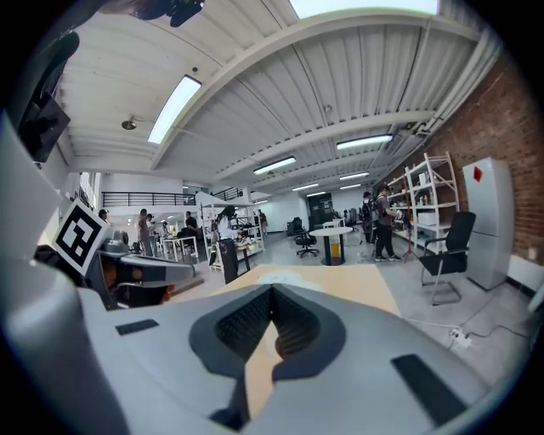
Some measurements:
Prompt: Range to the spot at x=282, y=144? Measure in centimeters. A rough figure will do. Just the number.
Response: 264

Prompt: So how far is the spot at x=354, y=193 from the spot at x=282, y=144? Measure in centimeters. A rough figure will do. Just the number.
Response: 412

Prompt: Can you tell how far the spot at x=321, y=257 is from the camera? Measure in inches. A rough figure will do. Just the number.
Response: 123

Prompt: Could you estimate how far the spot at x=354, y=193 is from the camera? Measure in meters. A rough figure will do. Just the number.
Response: 4.99

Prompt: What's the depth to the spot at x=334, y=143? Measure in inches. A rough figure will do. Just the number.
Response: 110

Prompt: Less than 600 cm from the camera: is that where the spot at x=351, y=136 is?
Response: yes

